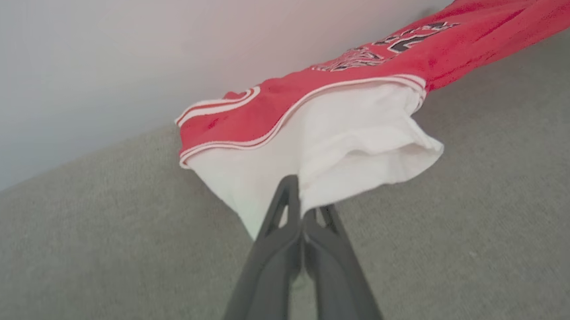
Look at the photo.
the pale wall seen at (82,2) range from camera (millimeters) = 314
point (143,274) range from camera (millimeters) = 238
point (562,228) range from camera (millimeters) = 212
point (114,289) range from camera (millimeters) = 237
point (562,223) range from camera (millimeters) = 214
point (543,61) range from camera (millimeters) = 288
